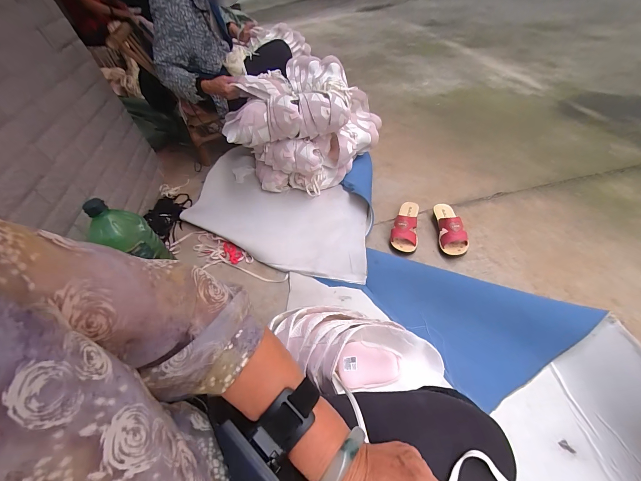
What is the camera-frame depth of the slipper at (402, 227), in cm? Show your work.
Edges: (406, 201), (403, 253)
True size across the line of sight ≈ 17.9 cm
Size in the image = √((406 - 403)² + (253 - 201)²) = 52 px
Focal length ≈ 290 px
Distance = focal length · true size / size in the image = 290 · 17.9 / 52 = 99.8 cm
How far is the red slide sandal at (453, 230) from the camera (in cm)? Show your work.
Edges: (447, 204), (455, 256)
True size across the line of sight ≈ 17.6 cm
Size in the image = √((455 - 447)² + (256 - 204)²) = 53 px
Distance = focal length · true size / size in the image = 290 · 17.6 / 53 = 96.3 cm
